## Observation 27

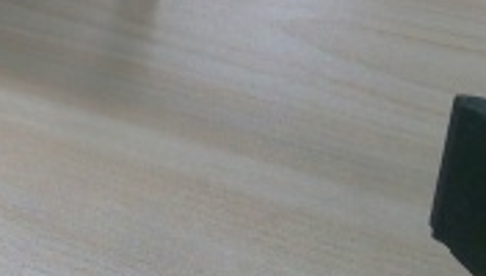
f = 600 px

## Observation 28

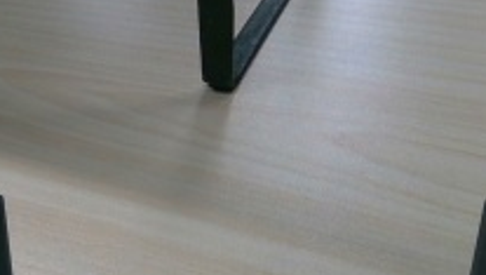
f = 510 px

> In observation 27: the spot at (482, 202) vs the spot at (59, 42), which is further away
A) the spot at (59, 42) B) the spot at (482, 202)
A) the spot at (59, 42)
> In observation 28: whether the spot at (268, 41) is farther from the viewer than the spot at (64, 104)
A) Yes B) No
A) Yes
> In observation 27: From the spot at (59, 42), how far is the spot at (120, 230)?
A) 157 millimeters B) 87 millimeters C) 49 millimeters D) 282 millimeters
B) 87 millimeters
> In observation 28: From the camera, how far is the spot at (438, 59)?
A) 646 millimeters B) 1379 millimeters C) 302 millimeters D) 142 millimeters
C) 302 millimeters
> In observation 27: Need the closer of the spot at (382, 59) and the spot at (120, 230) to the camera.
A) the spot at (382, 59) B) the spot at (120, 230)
B) the spot at (120, 230)
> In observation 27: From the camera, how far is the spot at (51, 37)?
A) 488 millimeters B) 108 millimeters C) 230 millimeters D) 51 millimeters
C) 230 millimeters
